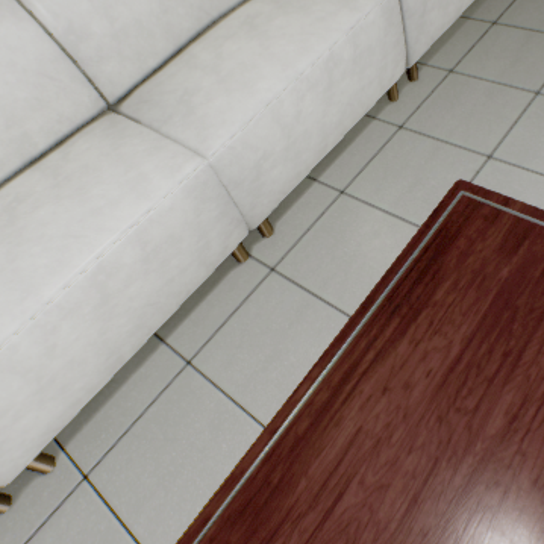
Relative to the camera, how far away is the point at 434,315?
3.95 feet

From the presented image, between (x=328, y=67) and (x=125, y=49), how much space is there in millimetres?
817

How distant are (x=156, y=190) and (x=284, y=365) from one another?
0.79 m

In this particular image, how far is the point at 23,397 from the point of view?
1.70 metres

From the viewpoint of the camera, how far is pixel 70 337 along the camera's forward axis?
1706 millimetres

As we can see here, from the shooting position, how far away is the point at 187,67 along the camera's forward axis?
2.06m

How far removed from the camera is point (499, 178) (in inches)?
78.5

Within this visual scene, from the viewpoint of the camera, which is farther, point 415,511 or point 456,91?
point 456,91

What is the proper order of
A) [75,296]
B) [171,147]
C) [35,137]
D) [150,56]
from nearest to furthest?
[75,296] → [171,147] → [35,137] → [150,56]

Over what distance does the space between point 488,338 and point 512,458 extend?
270 mm

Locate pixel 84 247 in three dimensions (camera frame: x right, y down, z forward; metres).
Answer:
(-0.58, -0.09, 1.67)

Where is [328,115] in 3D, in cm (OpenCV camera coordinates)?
(25, -69, 207)

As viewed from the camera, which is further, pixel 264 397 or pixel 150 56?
pixel 150 56

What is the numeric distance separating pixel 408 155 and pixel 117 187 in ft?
4.27

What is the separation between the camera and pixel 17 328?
1599 mm

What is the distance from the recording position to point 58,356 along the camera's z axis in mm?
1710

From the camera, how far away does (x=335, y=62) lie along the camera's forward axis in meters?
1.96

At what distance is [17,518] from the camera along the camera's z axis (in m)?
1.94

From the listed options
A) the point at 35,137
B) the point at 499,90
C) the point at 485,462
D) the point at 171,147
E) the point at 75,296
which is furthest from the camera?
the point at 499,90

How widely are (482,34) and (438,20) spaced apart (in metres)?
0.45

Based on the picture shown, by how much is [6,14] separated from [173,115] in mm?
632

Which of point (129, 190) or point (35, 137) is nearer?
point (129, 190)

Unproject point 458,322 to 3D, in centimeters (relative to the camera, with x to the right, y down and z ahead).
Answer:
(47, 13, 117)
